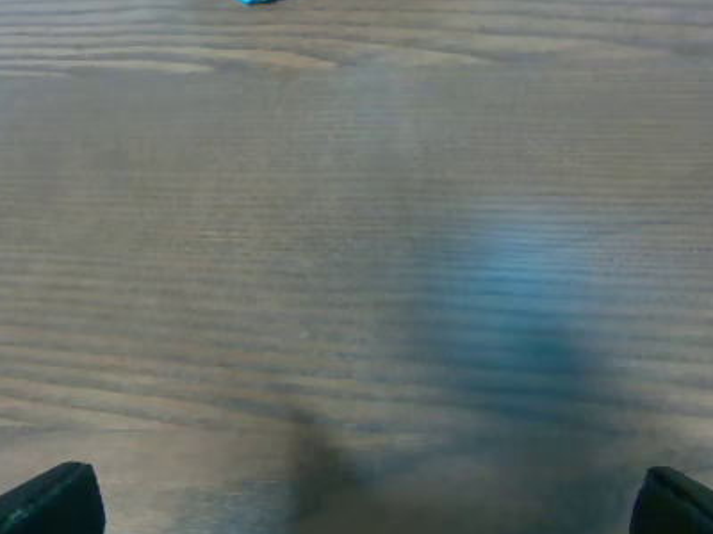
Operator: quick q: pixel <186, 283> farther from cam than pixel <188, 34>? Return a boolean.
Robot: False
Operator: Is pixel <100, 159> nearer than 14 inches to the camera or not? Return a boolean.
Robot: True
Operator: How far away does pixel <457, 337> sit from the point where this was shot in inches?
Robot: 7.9 inches
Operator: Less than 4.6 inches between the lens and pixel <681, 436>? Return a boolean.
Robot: False
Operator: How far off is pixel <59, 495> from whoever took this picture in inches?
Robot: 3.3 inches
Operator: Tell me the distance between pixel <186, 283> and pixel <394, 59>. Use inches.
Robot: 5.8 inches
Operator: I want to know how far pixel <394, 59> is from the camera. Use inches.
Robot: 11.1 inches
